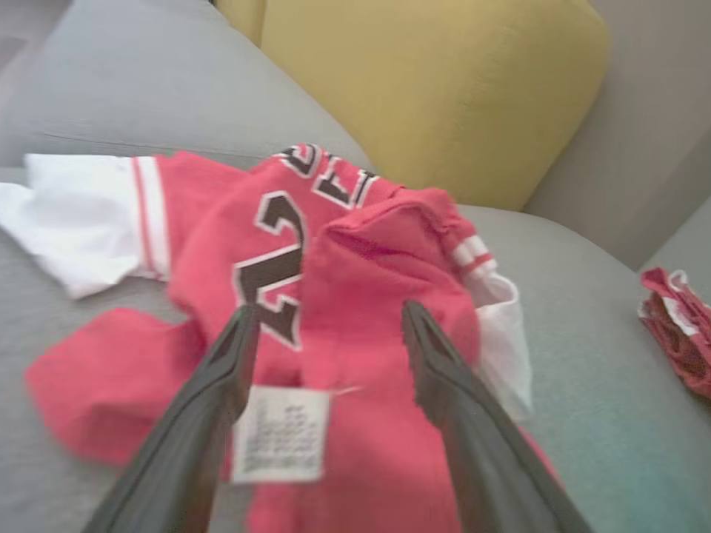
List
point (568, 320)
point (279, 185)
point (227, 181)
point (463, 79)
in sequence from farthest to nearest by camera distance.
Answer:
point (463, 79) > point (568, 320) > point (227, 181) > point (279, 185)

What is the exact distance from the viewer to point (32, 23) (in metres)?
1.822

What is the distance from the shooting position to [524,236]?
0.481 m

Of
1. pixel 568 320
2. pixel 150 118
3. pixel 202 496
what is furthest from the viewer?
pixel 150 118

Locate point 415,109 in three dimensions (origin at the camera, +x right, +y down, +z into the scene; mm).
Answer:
(103, -270, 642)

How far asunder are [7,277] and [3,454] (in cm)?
10.0

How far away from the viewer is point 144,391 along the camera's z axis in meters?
0.124

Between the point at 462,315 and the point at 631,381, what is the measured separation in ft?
0.770

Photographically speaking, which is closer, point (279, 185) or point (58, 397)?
point (58, 397)

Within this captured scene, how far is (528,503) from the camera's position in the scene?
0.180ft

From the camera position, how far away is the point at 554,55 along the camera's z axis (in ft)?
1.873

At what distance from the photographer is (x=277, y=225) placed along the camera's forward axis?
0.184m

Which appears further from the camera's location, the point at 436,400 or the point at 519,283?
the point at 519,283

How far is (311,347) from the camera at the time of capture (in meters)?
0.165

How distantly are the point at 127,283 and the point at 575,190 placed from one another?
788mm

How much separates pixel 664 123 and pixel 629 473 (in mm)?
637

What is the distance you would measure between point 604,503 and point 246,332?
0.228 m

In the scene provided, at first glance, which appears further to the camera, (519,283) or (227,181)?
(519,283)

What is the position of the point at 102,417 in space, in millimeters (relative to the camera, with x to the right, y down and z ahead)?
(-90, 54, 119)

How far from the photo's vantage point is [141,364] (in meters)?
0.132

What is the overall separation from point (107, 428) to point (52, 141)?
42.8 centimetres

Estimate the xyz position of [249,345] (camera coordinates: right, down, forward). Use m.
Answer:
(-0.027, 0.020, 0.089)

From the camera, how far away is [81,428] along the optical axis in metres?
0.118
